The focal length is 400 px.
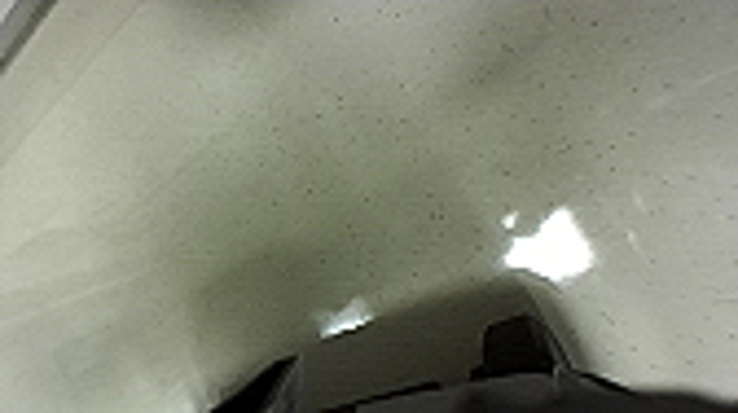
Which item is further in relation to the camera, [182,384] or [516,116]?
[182,384]

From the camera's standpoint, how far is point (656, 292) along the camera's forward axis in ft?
1.530

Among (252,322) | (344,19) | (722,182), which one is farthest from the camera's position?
(252,322)

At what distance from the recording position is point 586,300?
0.499 m

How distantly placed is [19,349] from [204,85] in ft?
2.976

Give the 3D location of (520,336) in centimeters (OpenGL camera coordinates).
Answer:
(16.9, -14.5, -44.0)

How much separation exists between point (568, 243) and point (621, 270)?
64 millimetres

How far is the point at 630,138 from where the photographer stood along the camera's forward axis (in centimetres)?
47.8

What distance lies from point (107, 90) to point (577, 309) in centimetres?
90.5

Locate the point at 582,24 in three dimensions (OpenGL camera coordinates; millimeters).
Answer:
(261, 222, -483)

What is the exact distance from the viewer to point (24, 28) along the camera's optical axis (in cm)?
82.0

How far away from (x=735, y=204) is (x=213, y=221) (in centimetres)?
74.7

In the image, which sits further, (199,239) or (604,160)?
(199,239)

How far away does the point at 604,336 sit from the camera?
49.3 centimetres

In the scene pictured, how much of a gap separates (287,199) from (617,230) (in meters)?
0.474

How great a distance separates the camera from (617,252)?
0.481 metres

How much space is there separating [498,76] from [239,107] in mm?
421

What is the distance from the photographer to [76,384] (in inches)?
37.64

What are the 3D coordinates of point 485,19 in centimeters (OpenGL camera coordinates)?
(15.4, 24.6, -52.3)

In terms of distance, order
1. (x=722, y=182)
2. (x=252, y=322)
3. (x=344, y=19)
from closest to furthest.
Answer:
(x=722, y=182) → (x=344, y=19) → (x=252, y=322)

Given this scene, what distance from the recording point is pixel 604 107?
48.4 centimetres

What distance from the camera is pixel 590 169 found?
1.625 ft
